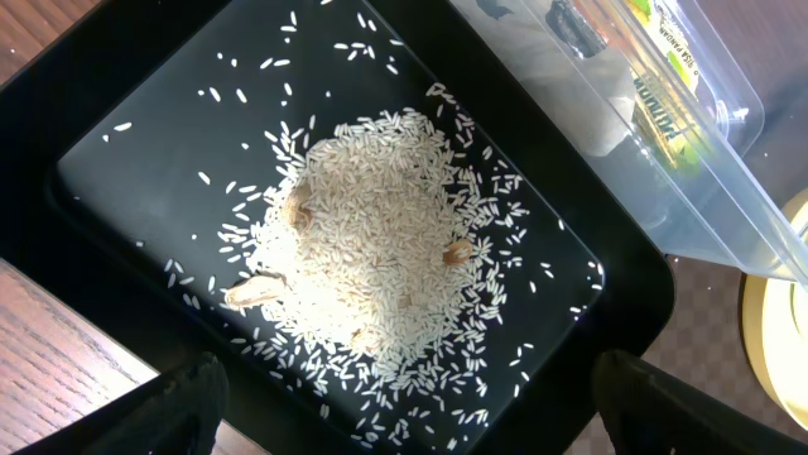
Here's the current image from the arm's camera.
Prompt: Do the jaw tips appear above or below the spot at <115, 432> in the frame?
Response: above

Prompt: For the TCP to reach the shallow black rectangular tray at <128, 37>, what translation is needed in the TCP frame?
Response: 0.107 metres left; 0.069 metres up; 0.102 metres forward

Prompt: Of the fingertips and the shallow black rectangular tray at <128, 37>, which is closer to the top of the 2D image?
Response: the shallow black rectangular tray at <128, 37>

